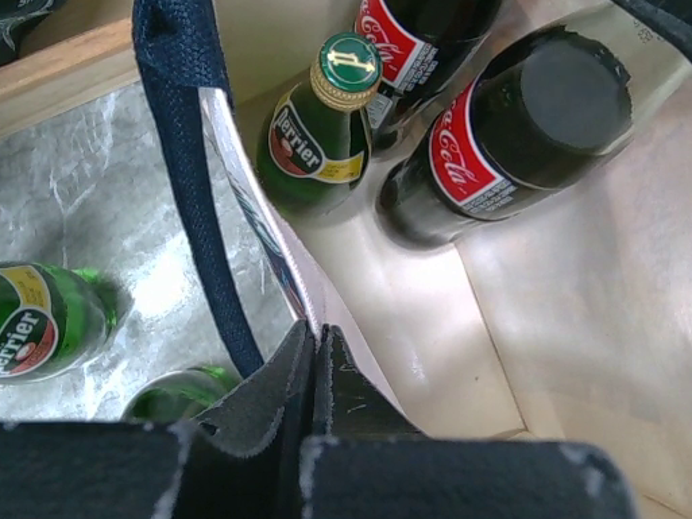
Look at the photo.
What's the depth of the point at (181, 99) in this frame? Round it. approx. 5 in
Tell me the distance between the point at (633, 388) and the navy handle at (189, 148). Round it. approx. 10 in
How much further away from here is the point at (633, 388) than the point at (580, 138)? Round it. approx. 3 in
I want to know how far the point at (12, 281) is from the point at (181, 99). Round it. approx. 6 in
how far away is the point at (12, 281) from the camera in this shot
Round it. approx. 9 in
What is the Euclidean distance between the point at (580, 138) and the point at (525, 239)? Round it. approx. 6 in
